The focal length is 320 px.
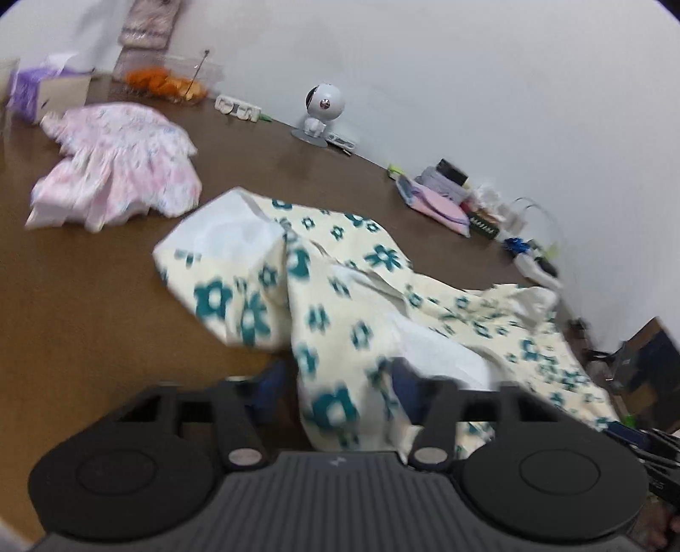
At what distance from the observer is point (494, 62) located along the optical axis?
0.532 m

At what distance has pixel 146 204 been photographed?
0.729 ft

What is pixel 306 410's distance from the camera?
0.147 metres

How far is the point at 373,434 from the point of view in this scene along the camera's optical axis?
5.76 inches

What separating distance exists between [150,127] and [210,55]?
463 mm

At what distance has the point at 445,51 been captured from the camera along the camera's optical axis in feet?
1.753

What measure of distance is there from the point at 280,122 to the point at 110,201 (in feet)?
1.771

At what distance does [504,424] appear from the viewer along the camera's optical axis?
0.226 feet

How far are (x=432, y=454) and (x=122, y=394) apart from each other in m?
0.152

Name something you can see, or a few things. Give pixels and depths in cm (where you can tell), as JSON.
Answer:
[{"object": "table", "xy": [84, 297], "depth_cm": 15.4}, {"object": "flowered garment", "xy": [323, 297]}, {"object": "pink frilled garment", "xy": [123, 170], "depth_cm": 21.8}]

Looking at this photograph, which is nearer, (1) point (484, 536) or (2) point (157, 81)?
(1) point (484, 536)

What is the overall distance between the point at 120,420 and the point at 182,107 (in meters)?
0.606

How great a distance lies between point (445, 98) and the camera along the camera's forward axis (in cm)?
60.7

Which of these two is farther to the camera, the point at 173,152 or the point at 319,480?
the point at 173,152

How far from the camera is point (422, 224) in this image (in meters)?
0.528

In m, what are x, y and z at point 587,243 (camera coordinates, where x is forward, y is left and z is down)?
(0.789, -0.783, -0.149)

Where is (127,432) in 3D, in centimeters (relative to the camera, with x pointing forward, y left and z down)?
(5.8, 5.2, 3.4)

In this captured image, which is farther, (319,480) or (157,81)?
(157,81)
